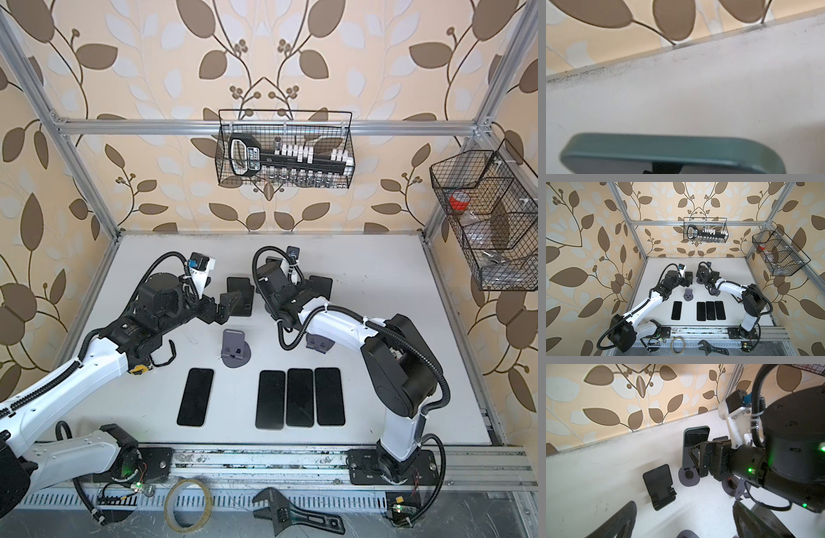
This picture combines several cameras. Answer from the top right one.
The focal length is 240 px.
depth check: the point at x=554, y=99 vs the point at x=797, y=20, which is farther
the point at x=554, y=99
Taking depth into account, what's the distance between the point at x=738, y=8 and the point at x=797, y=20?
9.7 cm
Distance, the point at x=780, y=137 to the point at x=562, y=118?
33.3 cm
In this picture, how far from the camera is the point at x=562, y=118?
42.6 cm
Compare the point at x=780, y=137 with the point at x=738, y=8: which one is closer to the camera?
the point at x=780, y=137
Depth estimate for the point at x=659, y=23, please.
43.7 cm
